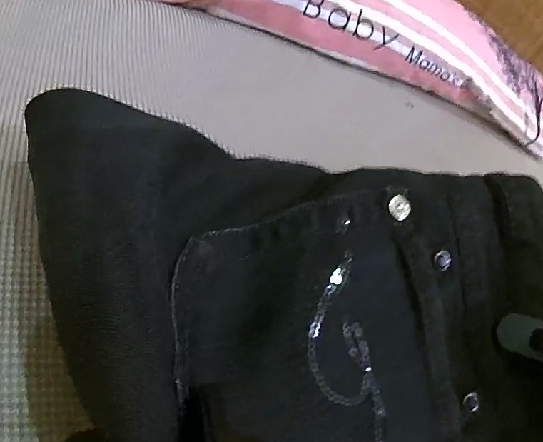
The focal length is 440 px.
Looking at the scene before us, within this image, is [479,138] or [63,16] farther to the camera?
[479,138]

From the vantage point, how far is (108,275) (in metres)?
0.109

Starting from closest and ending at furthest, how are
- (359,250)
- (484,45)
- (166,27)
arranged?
1. (359,250)
2. (166,27)
3. (484,45)

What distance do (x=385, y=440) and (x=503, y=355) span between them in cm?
7.9

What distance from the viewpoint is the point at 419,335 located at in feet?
0.521

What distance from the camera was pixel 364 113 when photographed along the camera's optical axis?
0.337m

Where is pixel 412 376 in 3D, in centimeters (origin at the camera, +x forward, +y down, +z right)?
(15.0, 5.4, 5.4)

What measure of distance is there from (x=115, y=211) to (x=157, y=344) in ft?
0.134

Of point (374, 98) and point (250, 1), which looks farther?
point (374, 98)

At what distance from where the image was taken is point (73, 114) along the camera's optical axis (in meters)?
0.135

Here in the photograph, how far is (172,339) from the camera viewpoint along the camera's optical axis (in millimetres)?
115

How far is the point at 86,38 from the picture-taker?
0.781 feet

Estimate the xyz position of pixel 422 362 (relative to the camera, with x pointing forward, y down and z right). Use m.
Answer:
(0.155, 0.050, 0.060)

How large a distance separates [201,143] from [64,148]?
0.051 m

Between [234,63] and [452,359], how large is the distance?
227 millimetres

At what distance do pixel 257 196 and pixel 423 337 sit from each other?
83 millimetres

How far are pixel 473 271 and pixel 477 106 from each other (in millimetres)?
362

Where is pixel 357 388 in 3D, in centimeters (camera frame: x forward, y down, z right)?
(14.0, 5.5, 3.1)

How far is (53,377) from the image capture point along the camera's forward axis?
0.126 meters

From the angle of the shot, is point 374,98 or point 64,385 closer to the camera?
point 64,385

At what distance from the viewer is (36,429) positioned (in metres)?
0.113

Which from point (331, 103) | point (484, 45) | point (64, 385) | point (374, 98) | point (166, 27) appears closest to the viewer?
point (64, 385)

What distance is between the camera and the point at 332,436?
129mm
